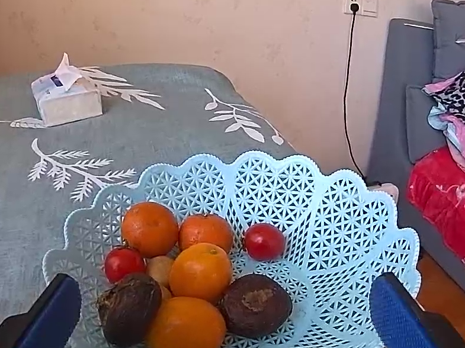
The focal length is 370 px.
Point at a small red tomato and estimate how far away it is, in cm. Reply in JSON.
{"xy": [263, 241], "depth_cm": 25.3}
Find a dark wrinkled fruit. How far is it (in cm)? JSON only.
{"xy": [128, 307], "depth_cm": 16.7}
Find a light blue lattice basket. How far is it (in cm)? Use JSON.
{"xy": [339, 227], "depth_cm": 25.2}
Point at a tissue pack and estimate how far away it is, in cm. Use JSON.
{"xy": [66, 96], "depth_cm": 48.0}
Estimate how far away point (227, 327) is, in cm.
19.5
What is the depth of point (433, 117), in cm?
135.3
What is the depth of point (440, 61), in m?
1.383
